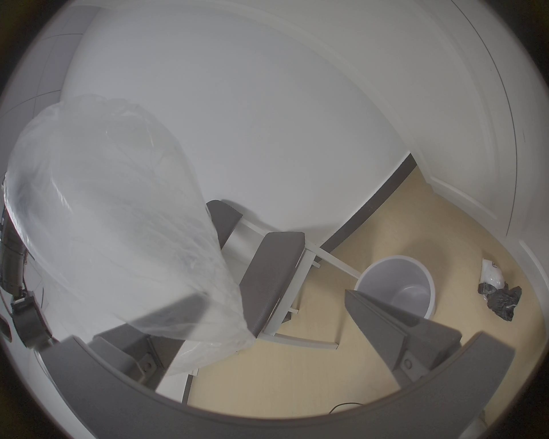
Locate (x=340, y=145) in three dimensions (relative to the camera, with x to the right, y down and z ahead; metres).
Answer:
(0.299, -0.338, 0.587)

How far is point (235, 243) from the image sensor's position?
2.971ft

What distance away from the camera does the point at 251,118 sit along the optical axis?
0.544 metres

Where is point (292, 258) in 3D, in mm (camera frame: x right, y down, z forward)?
(55, 114, 431)

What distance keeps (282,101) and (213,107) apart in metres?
0.299

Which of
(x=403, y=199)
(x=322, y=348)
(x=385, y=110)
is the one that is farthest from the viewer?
(x=403, y=199)

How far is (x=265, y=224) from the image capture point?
828 millimetres

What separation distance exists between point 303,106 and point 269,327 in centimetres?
82.3

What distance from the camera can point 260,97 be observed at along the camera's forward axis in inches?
19.51

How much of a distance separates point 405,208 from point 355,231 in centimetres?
31.3

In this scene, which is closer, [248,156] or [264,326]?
[264,326]

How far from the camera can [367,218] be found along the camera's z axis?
77.4cm

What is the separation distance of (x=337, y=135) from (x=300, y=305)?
97.9cm

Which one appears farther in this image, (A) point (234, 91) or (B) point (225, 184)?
(B) point (225, 184)

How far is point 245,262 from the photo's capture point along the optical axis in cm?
98.9

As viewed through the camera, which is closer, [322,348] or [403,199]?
[322,348]

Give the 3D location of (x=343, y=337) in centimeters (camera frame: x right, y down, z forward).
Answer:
(30.9, 52.1, 51.5)

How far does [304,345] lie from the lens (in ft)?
1.472

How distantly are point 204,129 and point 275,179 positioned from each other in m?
0.409

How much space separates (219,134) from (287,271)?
625 mm

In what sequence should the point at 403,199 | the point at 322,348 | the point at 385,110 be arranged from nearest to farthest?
1. the point at 385,110
2. the point at 322,348
3. the point at 403,199

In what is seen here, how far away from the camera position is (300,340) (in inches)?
17.87

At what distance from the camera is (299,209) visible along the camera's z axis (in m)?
0.772
